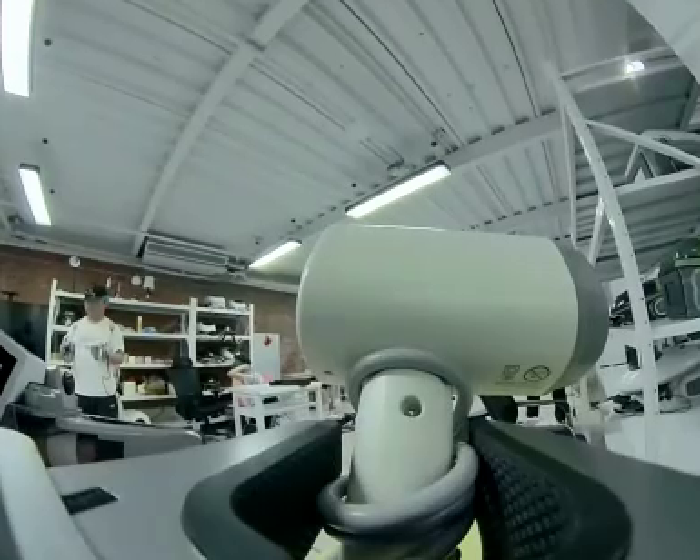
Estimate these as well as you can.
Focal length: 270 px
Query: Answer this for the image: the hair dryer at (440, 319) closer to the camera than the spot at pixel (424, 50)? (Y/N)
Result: Y
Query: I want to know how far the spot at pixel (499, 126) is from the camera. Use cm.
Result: I'd estimate 205.6 cm.
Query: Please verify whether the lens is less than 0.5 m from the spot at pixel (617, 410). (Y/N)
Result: N
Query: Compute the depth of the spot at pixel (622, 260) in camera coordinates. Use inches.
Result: Around 19.8 in.
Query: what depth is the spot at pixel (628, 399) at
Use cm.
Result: 75.8 cm from the camera.
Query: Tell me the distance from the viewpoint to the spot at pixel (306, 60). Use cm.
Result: 160.1 cm or so.
